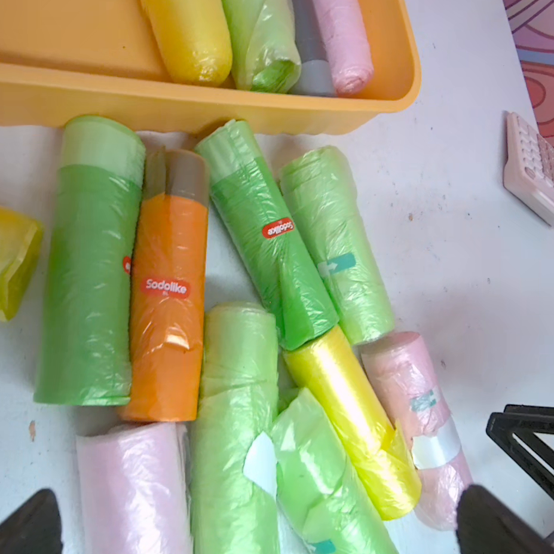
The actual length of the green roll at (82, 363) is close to 14.5 cm.
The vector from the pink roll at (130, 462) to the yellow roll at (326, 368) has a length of 13.3 cm.
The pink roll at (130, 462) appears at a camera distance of 19.1 cm.
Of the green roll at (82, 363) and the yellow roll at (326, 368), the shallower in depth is the green roll.
